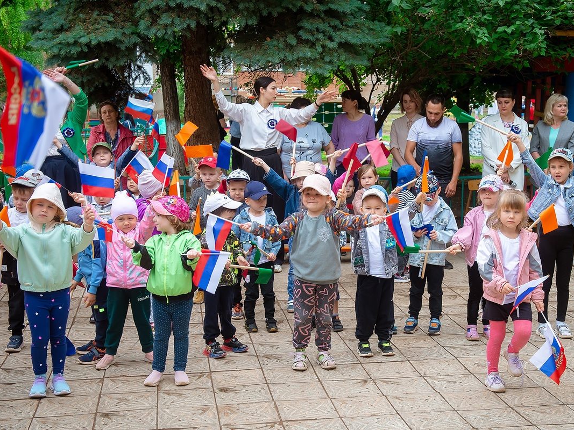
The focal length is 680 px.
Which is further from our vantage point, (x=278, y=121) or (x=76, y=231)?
(x=278, y=121)

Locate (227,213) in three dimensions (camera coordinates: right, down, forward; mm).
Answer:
(-495, -16, 5702)

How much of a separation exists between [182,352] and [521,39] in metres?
5.88

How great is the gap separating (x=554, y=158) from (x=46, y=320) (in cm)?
458

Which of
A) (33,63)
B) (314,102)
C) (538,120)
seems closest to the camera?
(314,102)

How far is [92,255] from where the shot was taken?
5648 millimetres

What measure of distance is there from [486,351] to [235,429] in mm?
2236

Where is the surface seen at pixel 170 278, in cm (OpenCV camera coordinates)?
(-86, 47, 506)

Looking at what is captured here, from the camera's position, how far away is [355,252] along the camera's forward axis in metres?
5.76

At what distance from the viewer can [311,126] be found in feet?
27.9

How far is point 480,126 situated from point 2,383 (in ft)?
20.7

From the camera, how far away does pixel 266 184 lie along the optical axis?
8.80 meters

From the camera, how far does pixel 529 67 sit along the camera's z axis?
35.1 feet

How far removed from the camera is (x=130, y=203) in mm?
5415

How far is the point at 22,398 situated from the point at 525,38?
6899 mm

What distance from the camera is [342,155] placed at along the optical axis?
854 centimetres

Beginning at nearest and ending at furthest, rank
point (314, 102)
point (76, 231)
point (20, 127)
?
point (20, 127), point (76, 231), point (314, 102)

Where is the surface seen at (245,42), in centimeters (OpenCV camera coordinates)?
(-53, -220, 866)

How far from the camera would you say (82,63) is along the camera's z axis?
700 centimetres

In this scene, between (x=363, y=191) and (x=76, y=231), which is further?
(x=363, y=191)

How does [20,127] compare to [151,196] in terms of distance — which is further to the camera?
[151,196]

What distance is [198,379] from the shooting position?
5.33m

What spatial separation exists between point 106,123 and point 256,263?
3.07 metres
